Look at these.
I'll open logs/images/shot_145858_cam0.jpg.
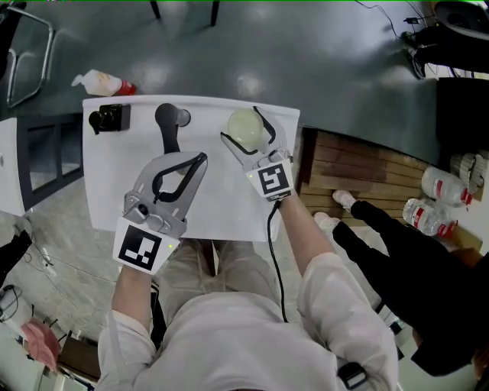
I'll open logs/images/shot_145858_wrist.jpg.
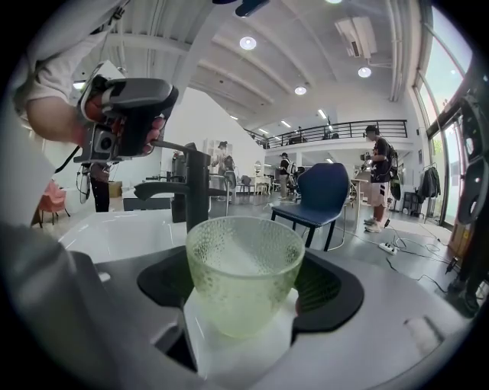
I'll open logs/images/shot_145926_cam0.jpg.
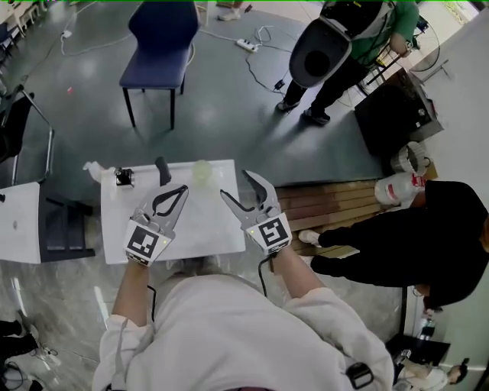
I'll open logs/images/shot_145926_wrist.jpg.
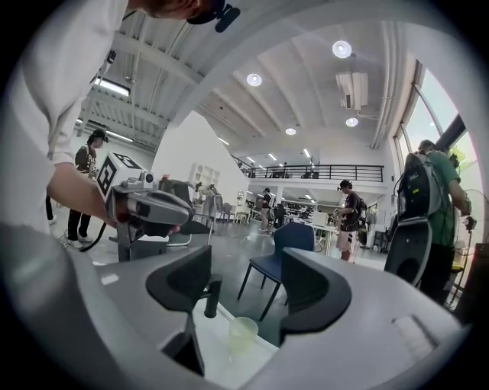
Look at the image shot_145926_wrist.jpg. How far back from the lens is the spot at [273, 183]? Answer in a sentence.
Looking through the camera, the spot at [273, 183] is about 689 cm away.

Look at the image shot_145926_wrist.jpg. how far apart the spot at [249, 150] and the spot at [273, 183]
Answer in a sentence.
The estimated distance from the spot at [273, 183] to the spot at [249, 150] is 346 cm.

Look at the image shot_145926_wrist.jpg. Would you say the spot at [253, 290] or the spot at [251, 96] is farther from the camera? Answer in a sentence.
Of the pair the spot at [253, 290] and the spot at [251, 96], the one farther out is the spot at [251, 96].

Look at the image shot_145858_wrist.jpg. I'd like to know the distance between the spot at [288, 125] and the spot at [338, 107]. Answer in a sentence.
The spot at [288, 125] and the spot at [338, 107] are 386 cm apart.

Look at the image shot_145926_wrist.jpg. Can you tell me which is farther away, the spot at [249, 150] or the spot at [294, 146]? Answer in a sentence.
Depth comparison of the spot at [249, 150] and the spot at [294, 146]: the farther is the spot at [249, 150].

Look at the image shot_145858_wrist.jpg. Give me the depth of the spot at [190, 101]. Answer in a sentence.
By my estimate, the spot at [190, 101] is 270 cm from the camera.

